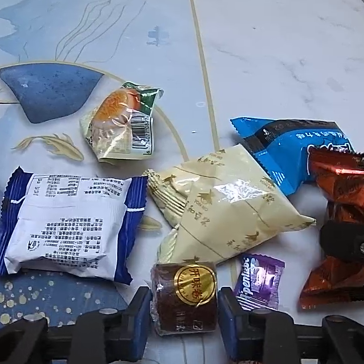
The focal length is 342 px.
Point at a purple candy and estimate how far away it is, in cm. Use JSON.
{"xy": [258, 282], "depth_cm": 17.7}
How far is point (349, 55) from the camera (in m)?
0.331
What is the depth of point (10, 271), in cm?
15.9
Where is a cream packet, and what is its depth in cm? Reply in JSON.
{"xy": [220, 201], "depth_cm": 16.8}
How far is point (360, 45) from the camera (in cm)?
35.3
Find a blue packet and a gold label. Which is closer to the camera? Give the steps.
Blue packet: at (284, 147), depth ~ 20.0 cm
Gold label: at (185, 299), depth ~ 14.6 cm
Compare the depths: 14.6 < 20.0
Closer: gold label
